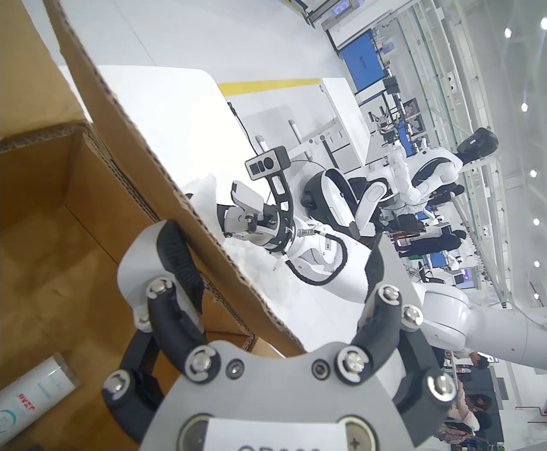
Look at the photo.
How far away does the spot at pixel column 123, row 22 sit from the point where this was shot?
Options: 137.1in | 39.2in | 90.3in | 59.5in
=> 39.2in
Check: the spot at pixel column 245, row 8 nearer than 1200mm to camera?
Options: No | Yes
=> No
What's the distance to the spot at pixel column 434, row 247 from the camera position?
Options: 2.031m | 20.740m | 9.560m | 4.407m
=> 4.407m
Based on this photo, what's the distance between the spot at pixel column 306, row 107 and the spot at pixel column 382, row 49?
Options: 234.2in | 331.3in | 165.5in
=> 165.5in
